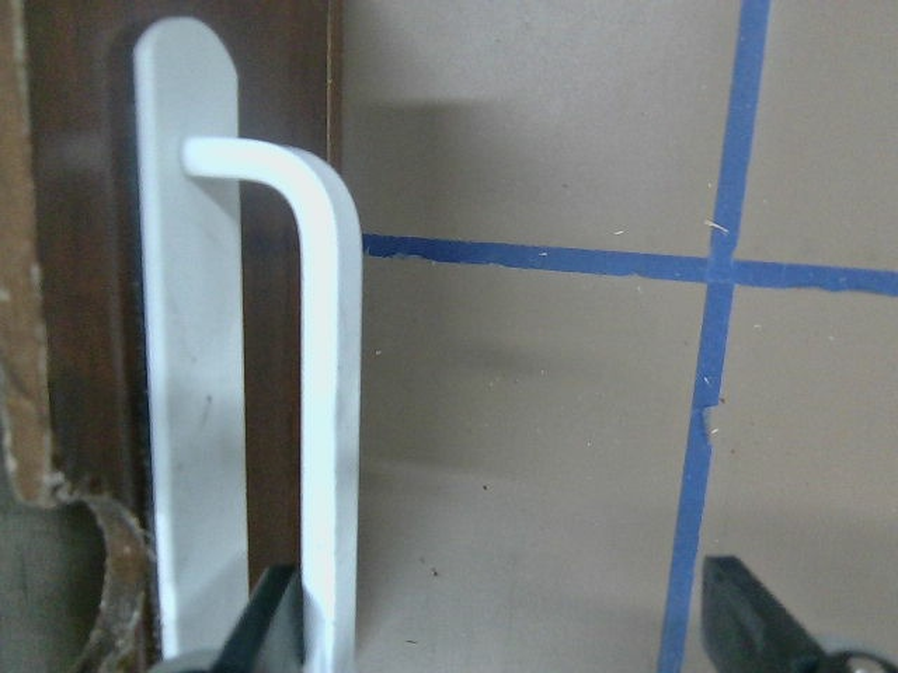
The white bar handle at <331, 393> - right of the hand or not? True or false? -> False.
